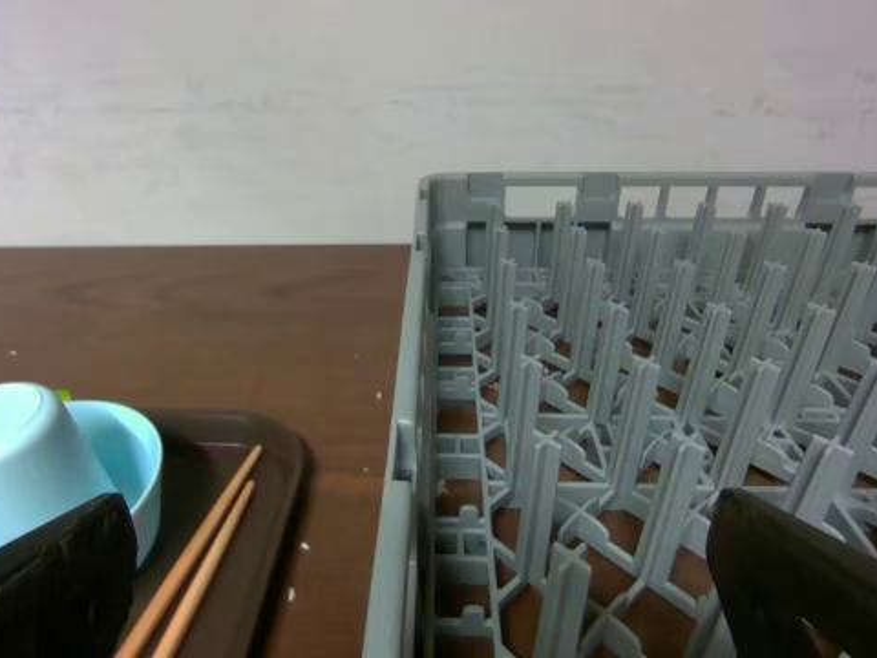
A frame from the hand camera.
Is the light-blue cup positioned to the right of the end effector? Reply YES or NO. NO.
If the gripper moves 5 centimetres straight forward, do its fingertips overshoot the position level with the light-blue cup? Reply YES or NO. NO.
